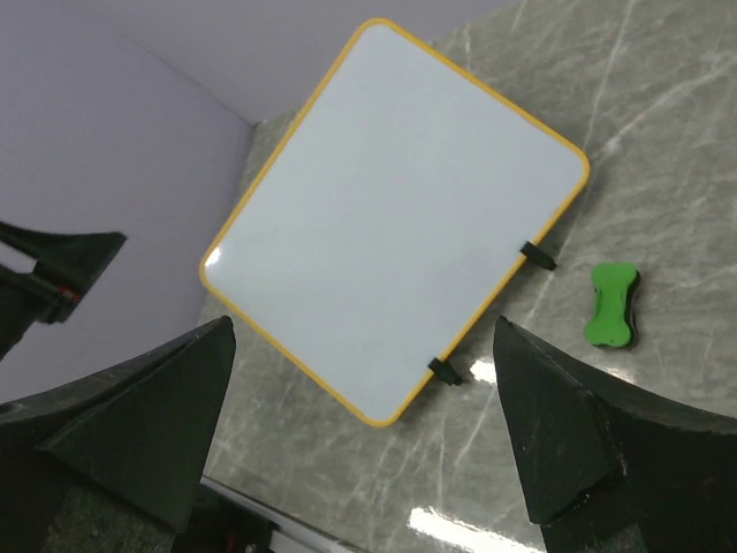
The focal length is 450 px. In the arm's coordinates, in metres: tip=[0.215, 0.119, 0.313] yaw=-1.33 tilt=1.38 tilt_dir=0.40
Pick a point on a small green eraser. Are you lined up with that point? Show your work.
Small green eraser: pixel (610, 328)
Going straight down, the gripper lands at: (625, 425)
Error right in the picture ≈ 0.009 m, after correcting for the viewing angle (in raw pixels, the point is left of the landing spot)
Error up in the picture ≈ 0.074 m
Picture right, in the arm's axes = (cos(yaw), sin(yaw)) = (cos(-1.33), sin(-1.33)) = (0.238, -0.971)
Picture up, in the arm's axes = (-sin(yaw), cos(yaw)) = (0.971, 0.238)
Move = error right × picture right + error up × picture up = 0.009 × (0.238, -0.971) + 0.074 × (0.971, 0.238) = (0.074, 0.009) m
Target = tip + move = (0.215, 0.119) + (0.074, 0.009) = (0.289, 0.128) m
Length of the move = √(0.074² + 0.009²) = 0.075 m
Lined up (within 0.02 m)? 0.075 ≥ 0.02, so no
